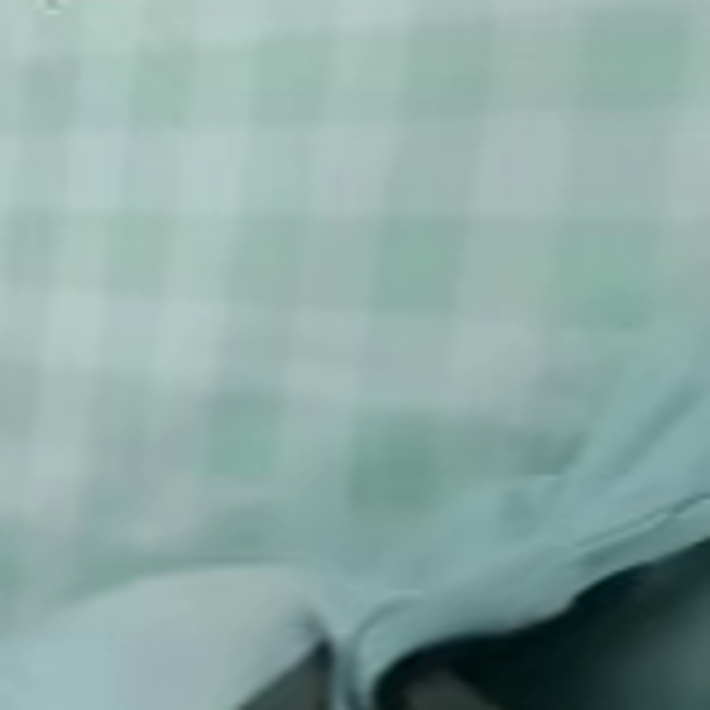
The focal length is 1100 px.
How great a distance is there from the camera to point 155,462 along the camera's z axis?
0.512 meters

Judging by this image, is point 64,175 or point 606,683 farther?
point 64,175

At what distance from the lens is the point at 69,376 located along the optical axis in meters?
0.548

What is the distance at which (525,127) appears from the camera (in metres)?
0.427

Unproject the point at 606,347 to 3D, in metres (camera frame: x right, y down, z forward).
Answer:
(0.090, -0.002, 0.397)

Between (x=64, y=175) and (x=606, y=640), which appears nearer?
(x=606, y=640)

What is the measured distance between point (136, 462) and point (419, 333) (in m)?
0.163

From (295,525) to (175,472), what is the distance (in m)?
0.073

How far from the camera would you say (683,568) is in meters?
0.359

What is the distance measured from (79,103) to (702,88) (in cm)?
31.2

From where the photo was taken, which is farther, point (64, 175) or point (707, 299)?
point (64, 175)

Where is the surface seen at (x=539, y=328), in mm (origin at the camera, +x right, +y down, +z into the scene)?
(69, -10, 412)

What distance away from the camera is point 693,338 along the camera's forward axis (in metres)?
0.380

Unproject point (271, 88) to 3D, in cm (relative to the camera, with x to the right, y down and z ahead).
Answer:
(-3.7, -11.7, 49.7)

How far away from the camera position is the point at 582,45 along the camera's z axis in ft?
1.376

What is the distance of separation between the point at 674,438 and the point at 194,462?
0.726ft

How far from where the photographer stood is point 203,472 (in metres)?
0.494

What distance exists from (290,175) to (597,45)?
0.458ft

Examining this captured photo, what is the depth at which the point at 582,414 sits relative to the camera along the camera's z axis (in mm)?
397

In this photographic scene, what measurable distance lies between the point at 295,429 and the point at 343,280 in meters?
0.066

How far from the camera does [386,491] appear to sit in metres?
0.440
